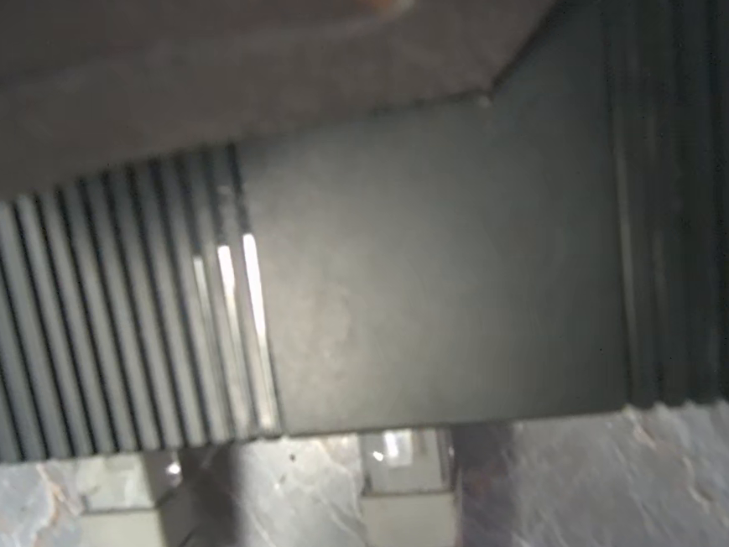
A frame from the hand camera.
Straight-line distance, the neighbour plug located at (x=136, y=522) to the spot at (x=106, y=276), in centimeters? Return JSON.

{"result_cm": 3.7}

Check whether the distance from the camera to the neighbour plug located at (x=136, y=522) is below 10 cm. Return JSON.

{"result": true}

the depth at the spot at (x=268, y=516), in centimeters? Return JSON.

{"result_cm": 9.8}

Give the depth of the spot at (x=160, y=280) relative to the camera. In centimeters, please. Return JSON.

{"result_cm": 6.4}

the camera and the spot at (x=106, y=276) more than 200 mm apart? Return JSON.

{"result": false}

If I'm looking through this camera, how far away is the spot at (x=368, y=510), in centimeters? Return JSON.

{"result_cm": 7.6}

